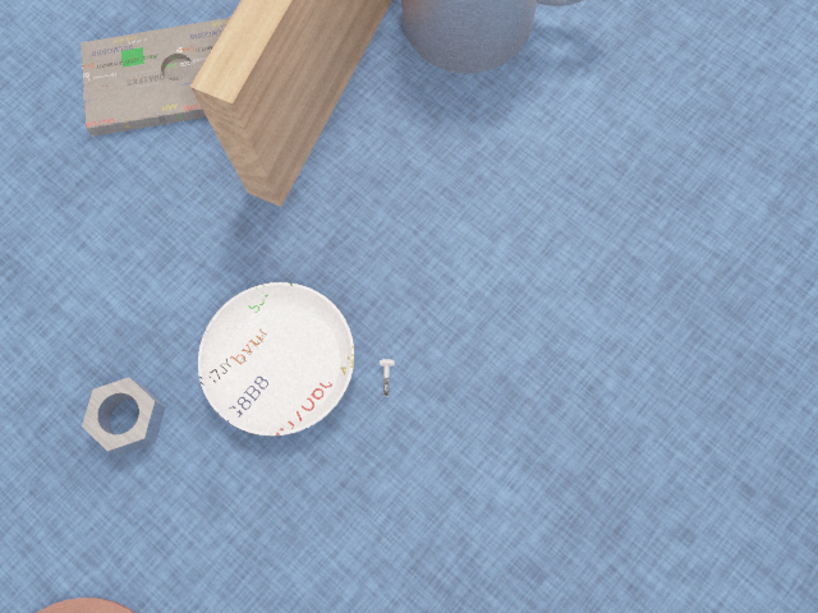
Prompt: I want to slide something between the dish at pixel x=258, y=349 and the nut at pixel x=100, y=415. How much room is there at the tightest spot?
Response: approx. 24 mm

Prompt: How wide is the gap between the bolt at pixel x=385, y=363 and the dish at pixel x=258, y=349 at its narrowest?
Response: approx. 14 mm

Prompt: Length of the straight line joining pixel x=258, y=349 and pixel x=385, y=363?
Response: approx. 66 mm

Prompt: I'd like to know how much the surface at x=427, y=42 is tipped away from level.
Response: approx. 90°

